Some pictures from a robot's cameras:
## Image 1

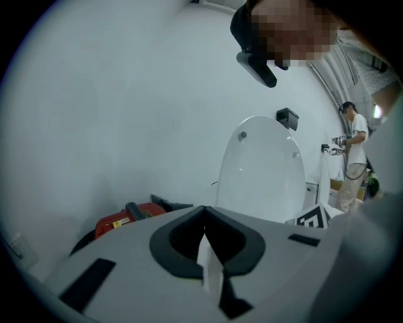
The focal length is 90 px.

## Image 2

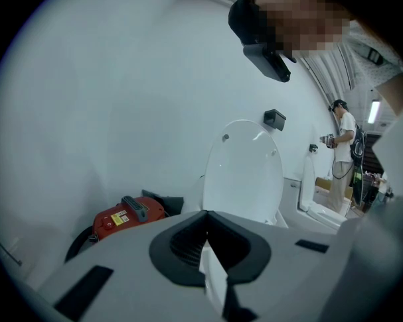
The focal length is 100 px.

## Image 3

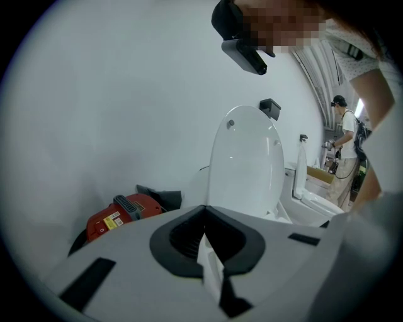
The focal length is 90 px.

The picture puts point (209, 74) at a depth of 0.475 meters.
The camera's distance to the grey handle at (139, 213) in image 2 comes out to 0.269 meters.
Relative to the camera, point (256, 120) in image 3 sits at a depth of 0.271 meters.
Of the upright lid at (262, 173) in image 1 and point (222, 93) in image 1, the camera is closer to the upright lid at (262, 173) in image 1.
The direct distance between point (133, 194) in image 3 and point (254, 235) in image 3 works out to 0.441 meters.
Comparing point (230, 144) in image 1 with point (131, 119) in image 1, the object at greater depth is point (131, 119) in image 1.
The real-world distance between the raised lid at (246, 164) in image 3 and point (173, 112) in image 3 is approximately 0.445 meters.
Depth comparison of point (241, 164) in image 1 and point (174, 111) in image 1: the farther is point (174, 111) in image 1.
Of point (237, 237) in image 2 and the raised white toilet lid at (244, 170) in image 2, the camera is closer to point (237, 237) in image 2.
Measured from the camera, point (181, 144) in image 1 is 0.518 meters away.
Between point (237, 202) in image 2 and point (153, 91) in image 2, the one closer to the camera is point (237, 202) in image 2.
